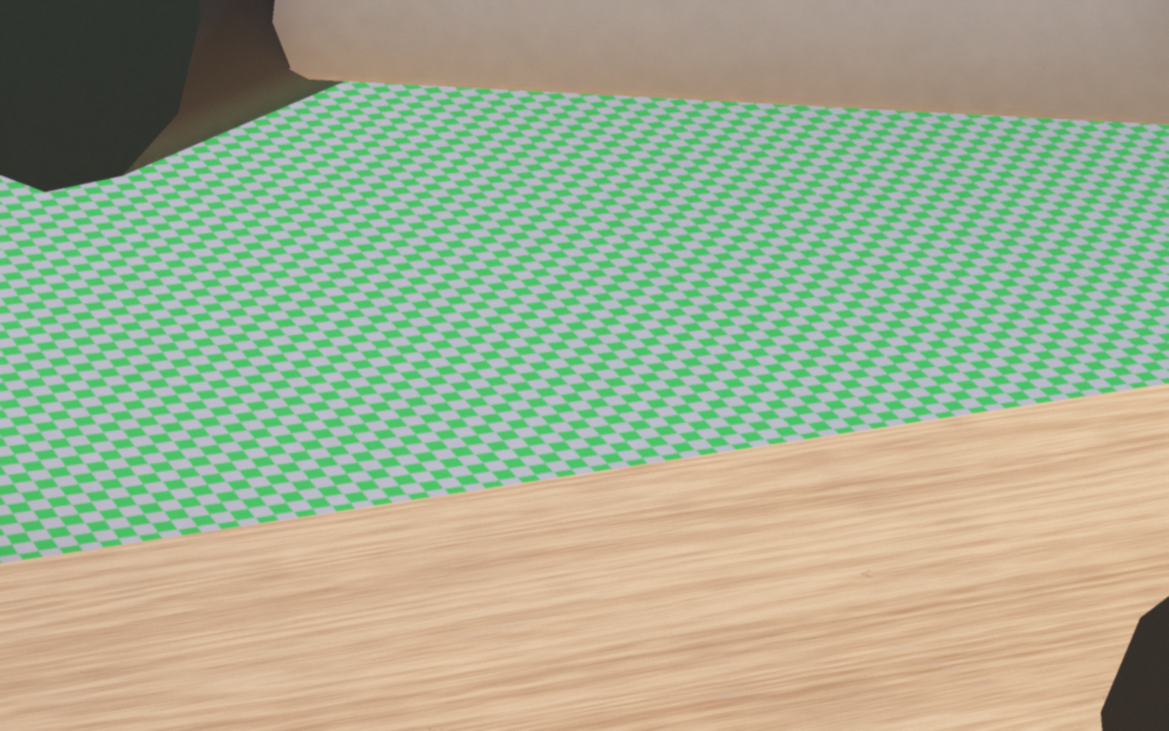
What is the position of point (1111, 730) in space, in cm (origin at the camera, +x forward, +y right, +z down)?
(64.8, 8.5, 5.8)

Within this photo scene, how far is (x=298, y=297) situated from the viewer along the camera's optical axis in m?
2.965

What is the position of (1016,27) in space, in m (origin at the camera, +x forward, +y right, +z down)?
(0.626, 0.067, -0.052)

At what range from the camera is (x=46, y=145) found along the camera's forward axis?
0.709m

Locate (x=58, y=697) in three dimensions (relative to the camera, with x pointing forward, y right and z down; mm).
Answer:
(920, -120, 76)

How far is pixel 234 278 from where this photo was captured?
2989 millimetres

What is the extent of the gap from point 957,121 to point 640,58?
271.9cm

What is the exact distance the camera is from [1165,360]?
2.964 meters

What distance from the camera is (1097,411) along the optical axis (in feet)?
3.583

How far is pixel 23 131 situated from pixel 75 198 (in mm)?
2410

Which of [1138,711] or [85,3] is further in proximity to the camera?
[85,3]

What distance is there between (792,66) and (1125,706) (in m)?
0.116

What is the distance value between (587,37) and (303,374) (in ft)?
7.189

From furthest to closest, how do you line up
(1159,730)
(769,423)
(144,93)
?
(769,423) > (144,93) > (1159,730)

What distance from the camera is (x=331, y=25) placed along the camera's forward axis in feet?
2.271

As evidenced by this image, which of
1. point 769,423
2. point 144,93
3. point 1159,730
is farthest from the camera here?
point 769,423

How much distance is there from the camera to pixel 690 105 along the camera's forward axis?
3360 mm

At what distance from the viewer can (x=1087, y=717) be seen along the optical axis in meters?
0.942

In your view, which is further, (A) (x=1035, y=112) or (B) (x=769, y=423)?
(B) (x=769, y=423)

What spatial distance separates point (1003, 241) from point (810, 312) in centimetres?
22.2

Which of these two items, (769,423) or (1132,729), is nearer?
(1132,729)

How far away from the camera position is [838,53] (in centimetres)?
64.6

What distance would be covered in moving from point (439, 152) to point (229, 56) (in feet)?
8.350
